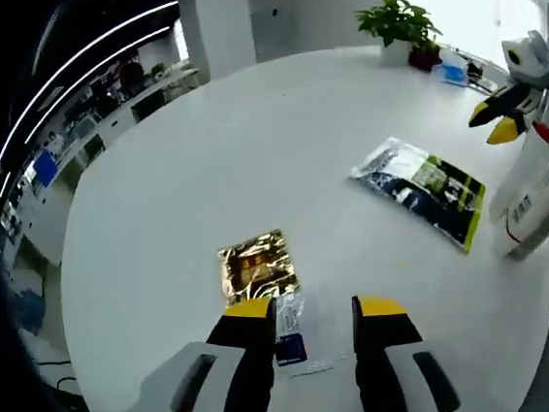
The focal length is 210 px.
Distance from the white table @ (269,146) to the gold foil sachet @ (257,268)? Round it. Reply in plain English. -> The direct distance between the gold foil sachet @ (257,268) and the white table @ (269,146) works out to 7 in.
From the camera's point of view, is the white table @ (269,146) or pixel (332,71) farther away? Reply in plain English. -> Between pixel (332,71) and the white table @ (269,146), the more distant from the lens is pixel (332,71).
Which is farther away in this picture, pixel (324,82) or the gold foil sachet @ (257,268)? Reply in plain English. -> Comparing pixel (324,82) with the gold foil sachet @ (257,268), the object at greater depth is pixel (324,82).
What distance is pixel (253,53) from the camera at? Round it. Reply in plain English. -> Relative to the camera, pixel (253,53) sits at a depth of 86 in.
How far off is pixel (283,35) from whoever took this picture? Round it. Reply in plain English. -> The range from the camera to pixel (283,35) is 85 in.
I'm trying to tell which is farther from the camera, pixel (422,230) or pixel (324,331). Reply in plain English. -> Looking at pixel (422,230) and pixel (324,331), the one further back is pixel (422,230).
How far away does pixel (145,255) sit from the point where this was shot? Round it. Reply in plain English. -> The distance from the camera to pixel (145,255) is 8 in.
